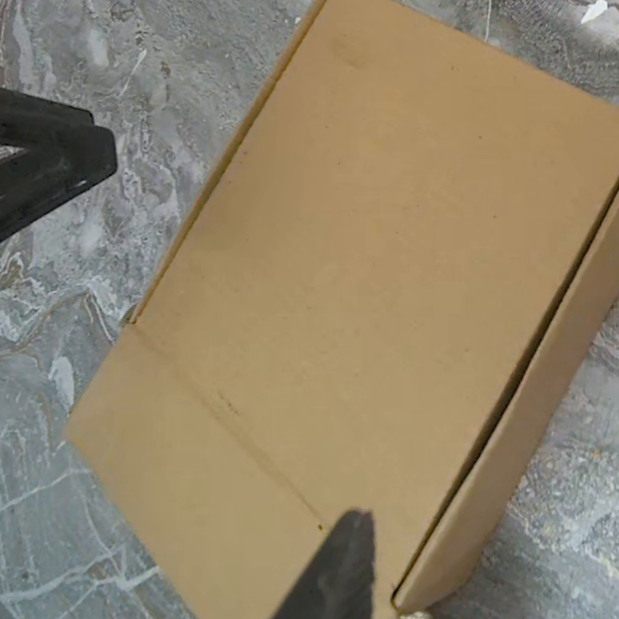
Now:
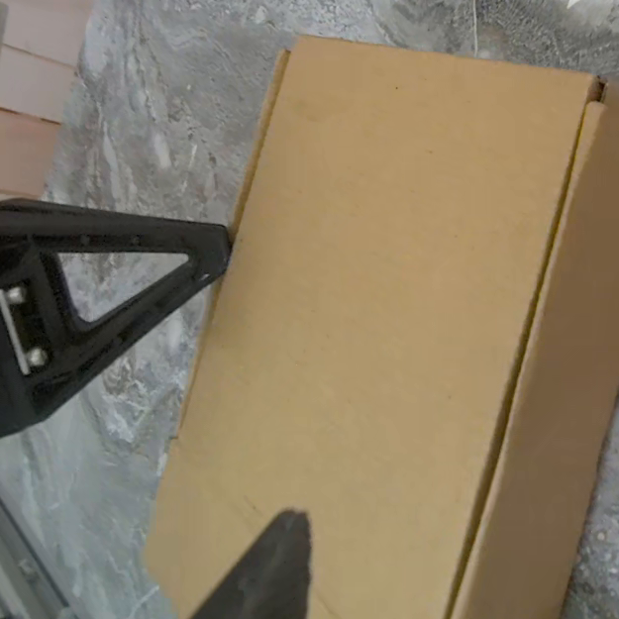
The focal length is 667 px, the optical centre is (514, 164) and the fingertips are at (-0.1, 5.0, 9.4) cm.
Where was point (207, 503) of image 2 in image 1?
[169, 392]
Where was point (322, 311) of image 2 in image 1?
[336, 234]
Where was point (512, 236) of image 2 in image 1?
[550, 230]
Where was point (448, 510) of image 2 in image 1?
[449, 440]
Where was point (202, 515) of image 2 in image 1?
[161, 402]
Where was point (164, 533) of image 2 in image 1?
[108, 423]
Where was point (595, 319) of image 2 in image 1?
[595, 302]
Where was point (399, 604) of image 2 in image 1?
[385, 507]
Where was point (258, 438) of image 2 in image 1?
[245, 343]
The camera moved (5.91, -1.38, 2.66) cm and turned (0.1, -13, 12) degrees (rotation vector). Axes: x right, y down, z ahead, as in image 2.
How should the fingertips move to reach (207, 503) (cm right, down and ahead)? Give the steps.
Match in image 1: (169, 392)
Lens distortion: small
Corrected for the turn = (169, 392) rotated by (-0.1, 13, -12) degrees = (391, 423)
Shift in x = 391 − 207 = 184 px
Pixels from centre = 391 − 514 = -123 px
Depth = (focal length × move right − pixels from centre × move ahead) ÷ shift = (667 × 5.91 − (-123) × 2.66) ÷ 184 = (3941.97 − (-327.18)) ÷ 184 = 4269.15 ÷ 184 = 23.2 cm
Right of the camera ≈ -10.6 cm
Down from the camera ≈ 11.1 cm
Offset = (right, down, depth) − fingertips = (-10.6, 11.1, 23.2) − (-0.1, 5.0, 9.4) = (-10.5, 6.1, 13.8) cm
If I closed now, would that point be between the fingertips? no
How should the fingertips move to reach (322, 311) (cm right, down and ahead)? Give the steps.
Match in image 1: (336, 234)
Lens distortion: small
Corrected for the turn = (336, 234) rotated by (-0.1, 13, -12) degrees = (508, 252)
Shift in x = 508 − 322 = 186 px
Pixels from centre = 508 − 514 = -6 px
Depth = (focal length × move right − pixels from centre × move ahead) ÷ shift = (667 × 5.91 − (-6) × 2.66) ÷ 186 = (3941.97 − (-15.96)) ÷ 186 = 3957.93 ÷ 186 = 21.3 cm
Right of the camera ≈ -6.1 cm
Down from the camera ≈ 4.4 cm
Offset = (right, down, depth) − fingertips = (-6.1, 4.4, 21.3) − (-0.1, 5.0, 9.4) = (-6.0, -0.6, 11.9) cm
If I closed now, would that point be between the fingertips? no
